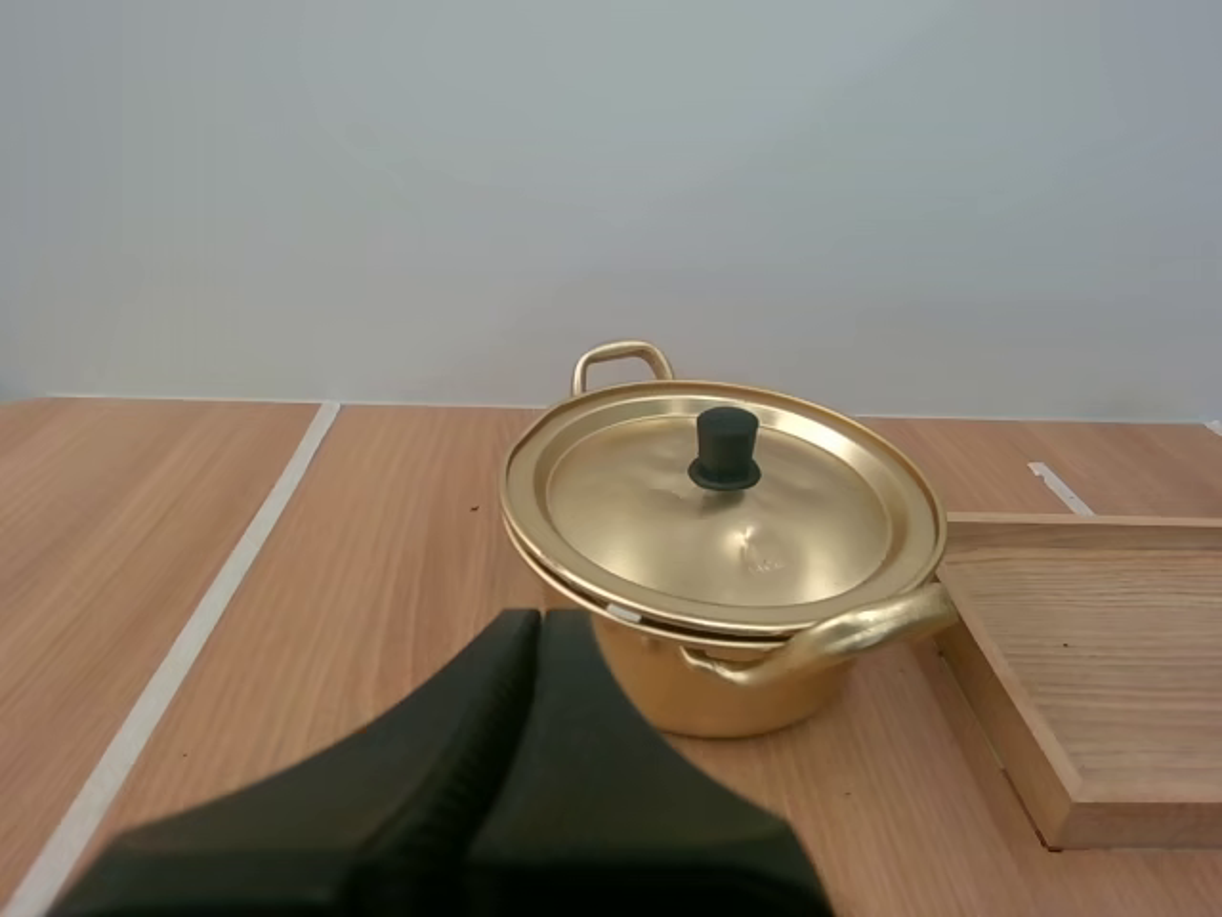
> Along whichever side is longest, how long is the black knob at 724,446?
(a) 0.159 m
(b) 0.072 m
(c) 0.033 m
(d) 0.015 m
(c) 0.033 m
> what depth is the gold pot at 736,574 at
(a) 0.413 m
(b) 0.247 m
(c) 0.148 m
(b) 0.247 m
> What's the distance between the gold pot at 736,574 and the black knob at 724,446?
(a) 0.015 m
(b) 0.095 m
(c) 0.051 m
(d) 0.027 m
(c) 0.051 m
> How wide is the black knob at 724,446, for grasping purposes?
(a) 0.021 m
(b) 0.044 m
(a) 0.021 m
